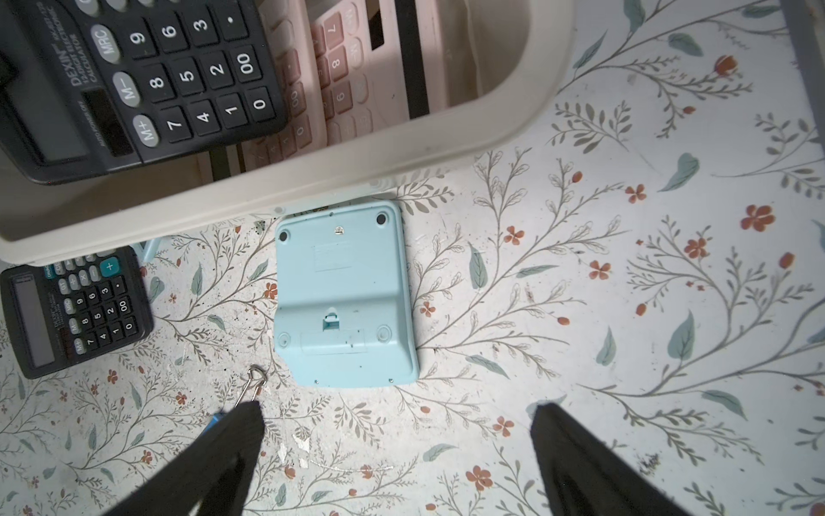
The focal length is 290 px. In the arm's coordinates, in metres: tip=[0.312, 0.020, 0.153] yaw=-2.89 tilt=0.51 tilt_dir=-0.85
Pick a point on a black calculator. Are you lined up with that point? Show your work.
Black calculator: pixel (75, 305)
Spot straight below the gripper: (445, 315)
Offset right in the image ≈ -0.409 m
Offset up in the image ≈ -0.012 m (measured parallel to the ground, though from here the point appears above the landing spot)
Image right, in the arm's axes = (cos(yaw), sin(yaw)) = (cos(-2.89), sin(-2.89)) = (-0.969, -0.249)
Image up, in the arm's axes = (-sin(yaw), cos(yaw)) = (0.249, -0.969)
Move = offset right * image right + offset up * image up = -0.409 * (-0.969, -0.249) + (-0.012) * (0.249, -0.969) = (0.393, 0.113) m
New position = tip + move = (0.312, 0.020) + (0.393, 0.113) = (0.705, 0.133) m
Length of the move = sqrt(0.393^2 + 0.113^2) = 0.409 m
Lined up (within 0.02 m)? 0.409 >= 0.02, so no
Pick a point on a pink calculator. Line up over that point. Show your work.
Pink calculator: pixel (376, 40)
Spot straight below the gripper: (445, 315)
Offset right in the image ≈ -0.039 m
Offset up in the image ≈ 0.176 m
Image right, in the arm's axes = (cos(yaw), sin(yaw)) = (cos(-2.89), sin(-2.89)) = (-0.969, -0.249)
Image up, in the arm's axes = (-sin(yaw), cos(yaw)) = (0.249, -0.969)
Move = offset right * image right + offset up * image up = -0.039 * (-0.969, -0.249) + 0.176 * (0.249, -0.969) = (0.082, -0.161) m
New position = tip + move = (0.312, 0.020) + (0.082, -0.161) = (0.394, -0.141) m
Length of the move = sqrt(0.082^2 + (-0.161)^2) = 0.181 m
Lined up before the move (within 0.02 m)? 0.181 >= 0.02, so no
